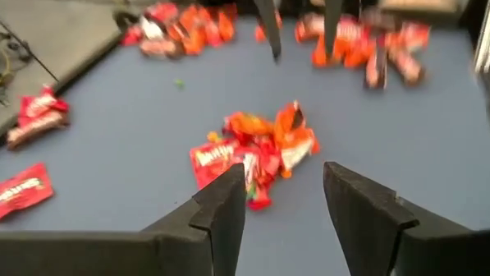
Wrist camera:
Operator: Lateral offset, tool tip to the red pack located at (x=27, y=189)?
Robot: left: 33.1 centimetres
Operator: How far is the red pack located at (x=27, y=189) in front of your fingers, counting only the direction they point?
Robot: about 21.7 centimetres
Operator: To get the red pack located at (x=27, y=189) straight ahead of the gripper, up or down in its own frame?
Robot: down
